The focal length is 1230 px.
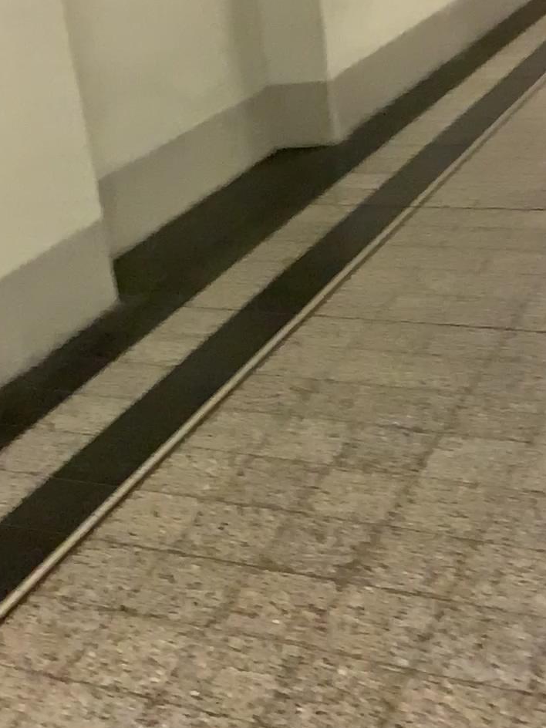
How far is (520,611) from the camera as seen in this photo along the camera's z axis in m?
2.29

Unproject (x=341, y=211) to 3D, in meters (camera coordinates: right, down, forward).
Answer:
(0.25, -0.56, 4.47)

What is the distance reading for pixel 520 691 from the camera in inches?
82.6

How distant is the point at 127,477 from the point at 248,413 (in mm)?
387

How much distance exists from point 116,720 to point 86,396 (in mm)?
1315

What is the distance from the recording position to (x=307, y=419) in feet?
10.1

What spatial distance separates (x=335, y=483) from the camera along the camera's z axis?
2.78 meters

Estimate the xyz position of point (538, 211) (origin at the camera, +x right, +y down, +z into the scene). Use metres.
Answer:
(0.92, -0.53, 4.23)

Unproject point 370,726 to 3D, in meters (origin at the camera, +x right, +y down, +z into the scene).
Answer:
(0.16, 0.58, 2.07)

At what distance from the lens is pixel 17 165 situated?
137 inches

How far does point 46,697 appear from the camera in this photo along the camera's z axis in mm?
2221

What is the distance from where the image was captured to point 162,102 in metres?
4.69

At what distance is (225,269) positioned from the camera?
4.09 meters

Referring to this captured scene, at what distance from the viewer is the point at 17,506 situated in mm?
2842

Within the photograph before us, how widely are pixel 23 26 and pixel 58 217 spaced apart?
580 millimetres
